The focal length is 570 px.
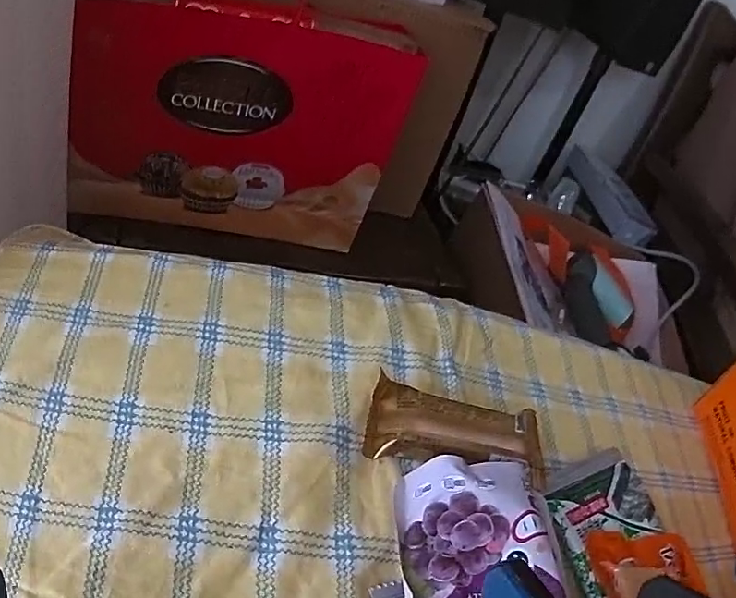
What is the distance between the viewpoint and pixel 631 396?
32.6 cm

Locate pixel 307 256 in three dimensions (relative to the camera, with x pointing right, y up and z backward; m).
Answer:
(-0.062, 0.044, -0.587)

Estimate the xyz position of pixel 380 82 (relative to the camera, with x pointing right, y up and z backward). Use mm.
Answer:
(18, 188, -475)

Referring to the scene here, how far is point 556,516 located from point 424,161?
49.1cm

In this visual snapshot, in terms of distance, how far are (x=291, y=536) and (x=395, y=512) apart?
3.9 centimetres

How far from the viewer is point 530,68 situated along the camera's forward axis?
0.926 meters

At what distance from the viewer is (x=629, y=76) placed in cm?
96.8

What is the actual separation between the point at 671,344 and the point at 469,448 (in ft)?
2.244

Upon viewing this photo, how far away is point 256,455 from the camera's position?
0.208m

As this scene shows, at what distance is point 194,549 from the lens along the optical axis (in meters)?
0.172

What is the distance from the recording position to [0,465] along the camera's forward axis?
0.167 m

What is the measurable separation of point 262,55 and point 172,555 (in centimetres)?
39.5

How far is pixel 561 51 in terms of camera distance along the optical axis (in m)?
0.903

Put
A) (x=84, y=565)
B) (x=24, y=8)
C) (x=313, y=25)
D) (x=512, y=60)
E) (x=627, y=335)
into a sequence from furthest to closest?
1. (x=512, y=60)
2. (x=627, y=335)
3. (x=313, y=25)
4. (x=24, y=8)
5. (x=84, y=565)

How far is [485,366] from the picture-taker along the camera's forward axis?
288 millimetres

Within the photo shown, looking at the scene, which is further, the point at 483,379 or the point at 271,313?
the point at 483,379

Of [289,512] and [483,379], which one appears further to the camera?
[483,379]

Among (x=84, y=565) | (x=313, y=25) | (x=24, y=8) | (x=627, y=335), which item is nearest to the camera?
(x=84, y=565)

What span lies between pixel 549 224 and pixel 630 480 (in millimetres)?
536

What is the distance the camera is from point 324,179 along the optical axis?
0.542 meters

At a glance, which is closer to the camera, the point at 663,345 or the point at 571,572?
the point at 571,572

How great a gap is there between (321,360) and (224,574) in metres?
0.108

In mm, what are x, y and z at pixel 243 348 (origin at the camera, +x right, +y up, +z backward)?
(-54, -21, -242)
